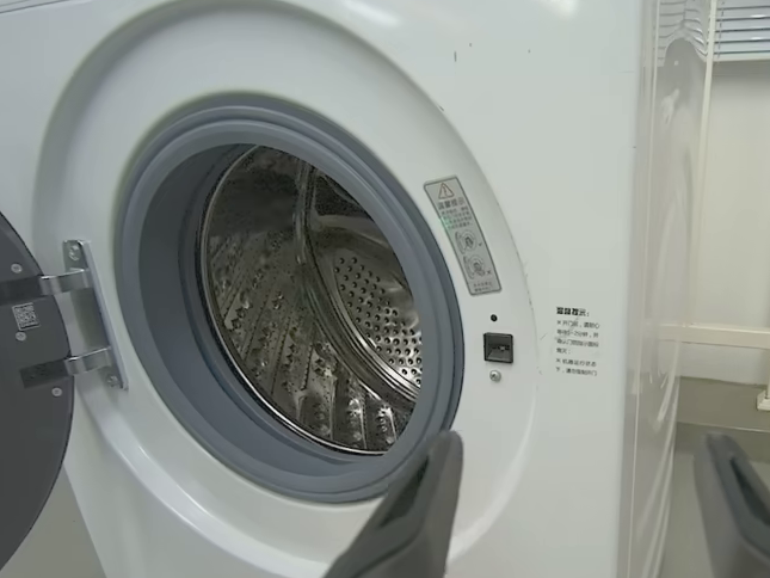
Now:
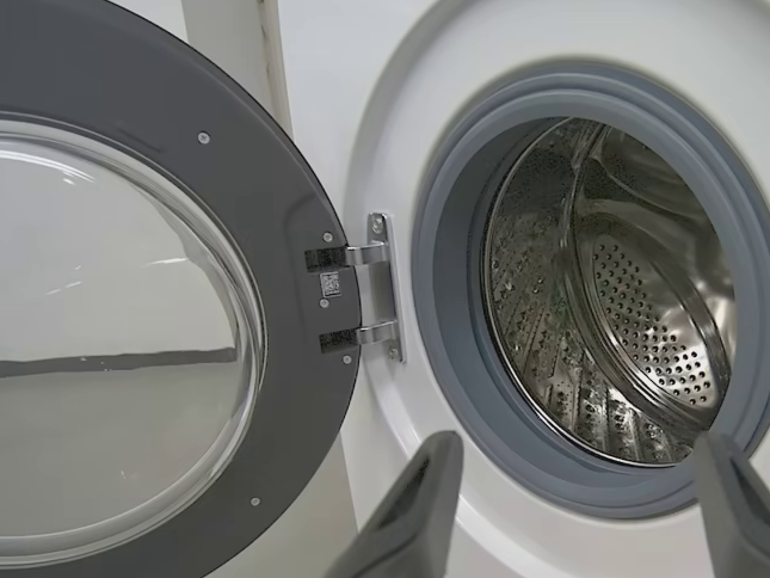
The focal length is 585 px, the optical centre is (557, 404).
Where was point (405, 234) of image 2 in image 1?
[106, 259]
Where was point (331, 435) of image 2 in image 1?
[51, 472]
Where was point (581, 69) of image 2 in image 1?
[251, 103]
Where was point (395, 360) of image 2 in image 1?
[116, 387]
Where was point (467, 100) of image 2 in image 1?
[150, 129]
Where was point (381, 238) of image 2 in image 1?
[80, 264]
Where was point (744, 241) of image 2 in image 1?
[408, 245]
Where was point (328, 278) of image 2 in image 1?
[22, 310]
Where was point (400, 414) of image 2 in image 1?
[129, 442]
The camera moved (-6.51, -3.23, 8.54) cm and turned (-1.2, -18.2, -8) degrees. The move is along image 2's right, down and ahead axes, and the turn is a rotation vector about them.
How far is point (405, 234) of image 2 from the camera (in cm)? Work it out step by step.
Match in image 1: (106, 259)
Lens distortion: too large to triangulate
Depth by eye ≈ 53.4 cm
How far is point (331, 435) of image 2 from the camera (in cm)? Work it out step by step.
Match in image 1: (51, 472)
Lens distortion: too large to triangulate
Depth by eye ≈ 56.6 cm
